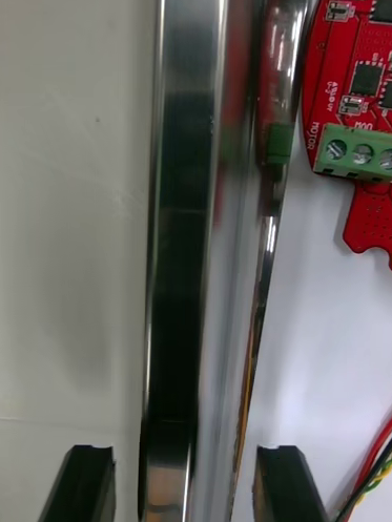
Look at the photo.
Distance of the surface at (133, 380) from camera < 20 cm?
yes
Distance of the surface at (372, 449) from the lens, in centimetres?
12 cm
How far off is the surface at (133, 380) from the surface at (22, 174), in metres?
0.06 m
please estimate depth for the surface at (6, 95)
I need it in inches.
4 in
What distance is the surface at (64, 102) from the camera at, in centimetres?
10 cm
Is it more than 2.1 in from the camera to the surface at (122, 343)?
yes
